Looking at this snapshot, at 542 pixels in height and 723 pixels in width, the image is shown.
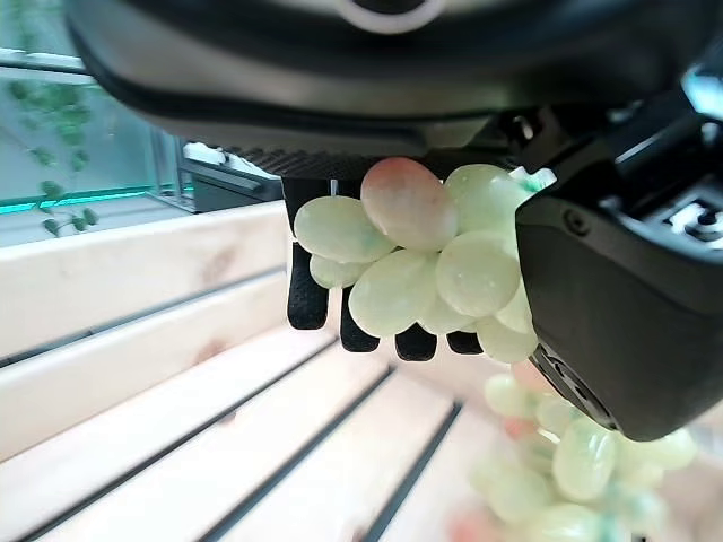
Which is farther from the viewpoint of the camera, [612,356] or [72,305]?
[72,305]

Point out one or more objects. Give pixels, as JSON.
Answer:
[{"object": "pale grapes", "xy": [418, 265]}]

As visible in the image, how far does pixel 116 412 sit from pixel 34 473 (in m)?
0.053

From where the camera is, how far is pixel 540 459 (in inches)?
6.59

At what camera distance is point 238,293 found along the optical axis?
32.0cm

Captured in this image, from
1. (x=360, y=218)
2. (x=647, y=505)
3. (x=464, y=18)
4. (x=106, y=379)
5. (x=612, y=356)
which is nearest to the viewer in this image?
(x=464, y=18)

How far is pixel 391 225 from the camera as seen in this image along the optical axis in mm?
84

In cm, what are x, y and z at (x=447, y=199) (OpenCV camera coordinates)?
(1.8, -2.1, 8.6)

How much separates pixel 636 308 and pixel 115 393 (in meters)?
0.314

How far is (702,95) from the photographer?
4.9 cm

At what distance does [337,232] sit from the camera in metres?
0.089

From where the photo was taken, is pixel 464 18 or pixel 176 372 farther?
pixel 176 372

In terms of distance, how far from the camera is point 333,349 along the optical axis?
319 millimetres

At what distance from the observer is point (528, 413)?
18.0 cm

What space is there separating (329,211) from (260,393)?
22.2 centimetres

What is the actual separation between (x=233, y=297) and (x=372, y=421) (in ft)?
0.558

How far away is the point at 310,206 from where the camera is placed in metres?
0.092

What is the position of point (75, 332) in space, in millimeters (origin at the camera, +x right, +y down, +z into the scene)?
(-203, 33, 230)
